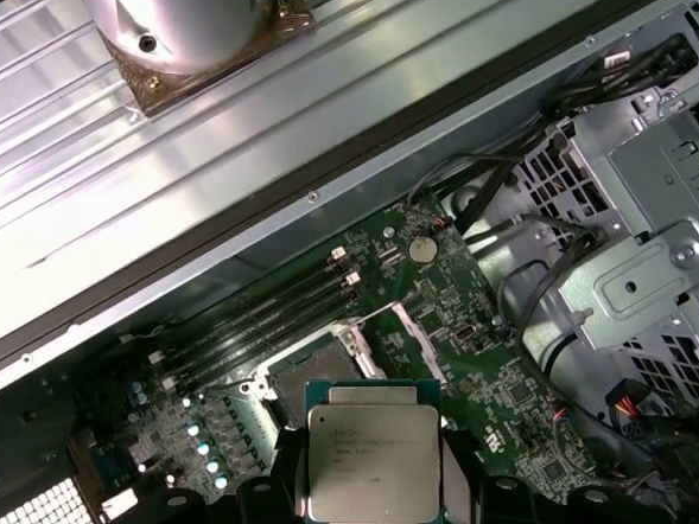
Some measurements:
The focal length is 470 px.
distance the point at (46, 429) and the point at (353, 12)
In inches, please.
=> approx. 14.7 inches
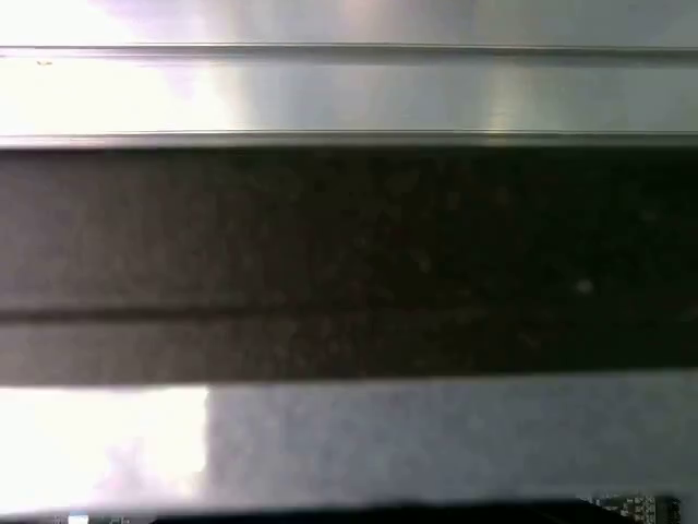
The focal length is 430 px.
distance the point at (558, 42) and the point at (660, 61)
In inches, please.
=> approx. 2.0 inches
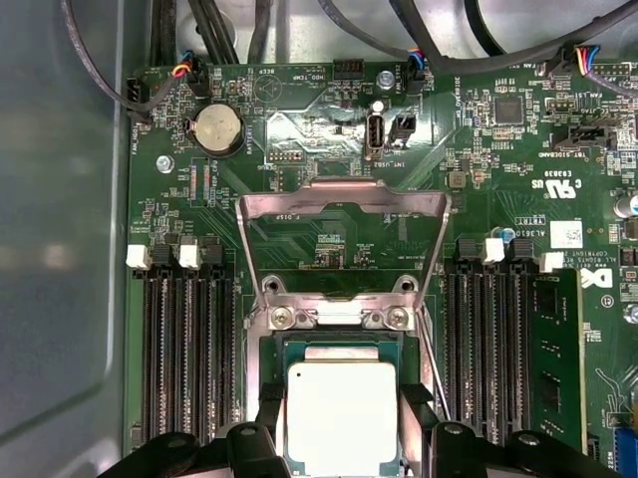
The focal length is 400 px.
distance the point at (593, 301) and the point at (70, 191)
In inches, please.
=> approx. 8.1 inches
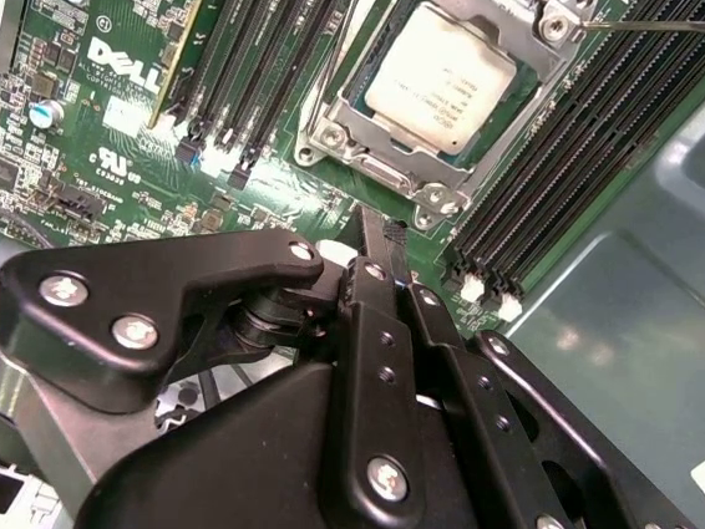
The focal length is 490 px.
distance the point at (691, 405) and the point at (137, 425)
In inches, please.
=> approx. 5.9 inches
